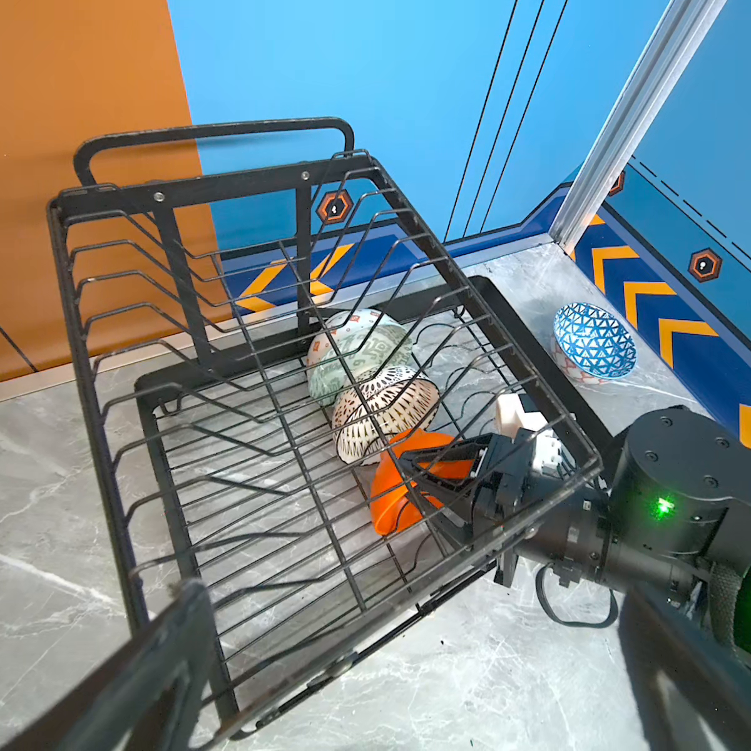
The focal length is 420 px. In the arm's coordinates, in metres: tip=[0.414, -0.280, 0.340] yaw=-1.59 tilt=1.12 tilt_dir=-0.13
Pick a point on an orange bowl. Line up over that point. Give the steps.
Orange bowl: at (387, 514)
Spot straight below the gripper: (330, 682)
Offset right in the image ≈ 0.035 m
Offset up in the image ≈ 0.118 m
Image right, in the arm's axes = (cos(yaw), sin(yaw)) = (cos(-1.59), sin(-1.59)) = (-0.019, -1.000)
Image up, in the arm's axes = (-sin(yaw), cos(yaw)) = (1.000, -0.019)
Move = offset right × image right + offset up × image up = 0.035 × (-0.019, -1.000) + 0.118 × (1.000, -0.019) = (0.117, -0.037) m
New position = tip + move = (0.414, -0.280) + (0.117, -0.037) = (0.531, -0.317) m
Length of the move = √(0.117² + (-0.037)²) = 0.123 m
Lined up before moving (within 0.02 m)? 0.123 ≥ 0.02, so no
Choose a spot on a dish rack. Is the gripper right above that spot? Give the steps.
Dish rack: at (224, 185)
Spot straight below the gripper: (330, 682)
Offset right in the image ≈ -0.112 m
Offset up in the image ≈ 0.246 m
Image right, in the arm's axes = (cos(yaw), sin(yaw)) = (cos(-1.59), sin(-1.59)) = (-0.019, -1.000)
Image up, in the arm's axes = (-sin(yaw), cos(yaw)) = (1.000, -0.019)
Move = offset right × image right + offset up × image up = -0.112 × (-0.019, -1.000) + 0.246 × (1.000, -0.019) = (0.248, 0.107) m
New position = tip + move = (0.414, -0.280) + (0.248, 0.107) = (0.662, -0.173) m
Length of the move = √(0.248² + 0.107²) = 0.270 m
Lined up (within 0.02 m)? 0.270 ≥ 0.02, so no
